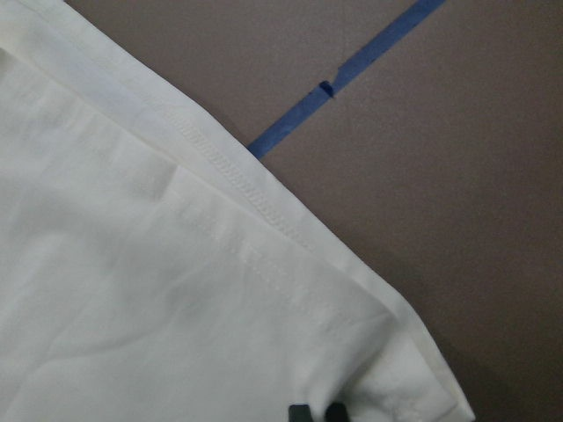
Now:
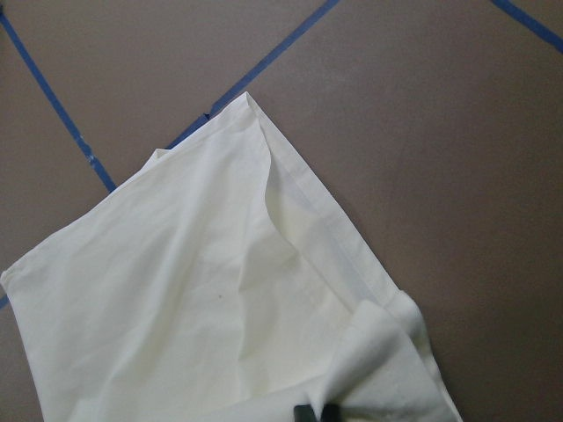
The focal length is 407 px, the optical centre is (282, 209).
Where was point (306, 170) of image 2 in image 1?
out of view
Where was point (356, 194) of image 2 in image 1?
out of view
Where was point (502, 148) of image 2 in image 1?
out of view
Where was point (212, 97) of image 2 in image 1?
[337, 50]
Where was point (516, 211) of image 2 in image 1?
out of view
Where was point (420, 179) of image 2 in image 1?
out of view
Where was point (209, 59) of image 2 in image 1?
out of view
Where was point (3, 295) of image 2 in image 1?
out of view
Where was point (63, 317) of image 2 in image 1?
out of view
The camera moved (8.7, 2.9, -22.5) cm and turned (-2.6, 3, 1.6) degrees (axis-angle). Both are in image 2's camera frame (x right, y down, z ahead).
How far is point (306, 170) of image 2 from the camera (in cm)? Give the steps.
Match in image 1: out of view, so can't triangulate
Depth ~ 36.9 cm
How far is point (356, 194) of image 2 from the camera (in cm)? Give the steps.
Match in image 1: out of view, so can't triangulate
Depth ~ 35.1 cm
